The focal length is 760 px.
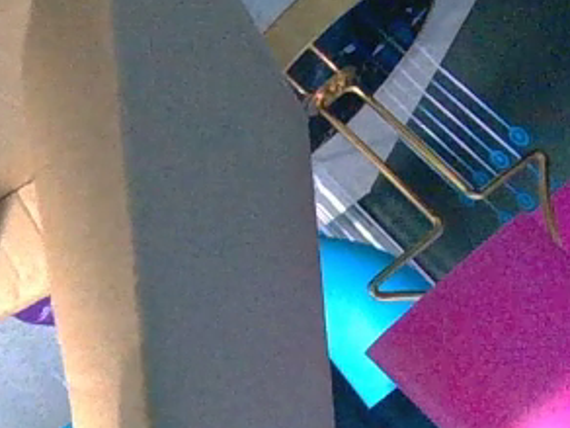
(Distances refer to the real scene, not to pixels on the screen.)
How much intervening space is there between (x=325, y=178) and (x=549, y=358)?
1.399 feet

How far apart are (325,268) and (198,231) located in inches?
15.37

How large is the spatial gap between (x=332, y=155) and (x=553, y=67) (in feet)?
0.55

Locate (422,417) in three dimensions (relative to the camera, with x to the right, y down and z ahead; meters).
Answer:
(0.146, 0.219, 0.835)

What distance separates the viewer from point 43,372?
525 millimetres

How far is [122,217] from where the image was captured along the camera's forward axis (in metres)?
0.09

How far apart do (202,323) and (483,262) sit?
190 mm

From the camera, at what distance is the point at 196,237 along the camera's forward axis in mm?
110

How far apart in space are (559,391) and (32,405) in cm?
42.8

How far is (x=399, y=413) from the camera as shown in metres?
0.83

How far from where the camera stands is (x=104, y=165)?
0.09 meters

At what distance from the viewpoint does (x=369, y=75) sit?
47.1 centimetres

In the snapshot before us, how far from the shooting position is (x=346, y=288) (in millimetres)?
487

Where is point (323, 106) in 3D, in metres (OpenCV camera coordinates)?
(0.020, -0.059, 0.442)

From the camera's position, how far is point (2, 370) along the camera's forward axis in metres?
0.46

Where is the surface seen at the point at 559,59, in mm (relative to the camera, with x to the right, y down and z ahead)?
(186, -105, 570)

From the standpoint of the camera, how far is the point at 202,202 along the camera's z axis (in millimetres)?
115
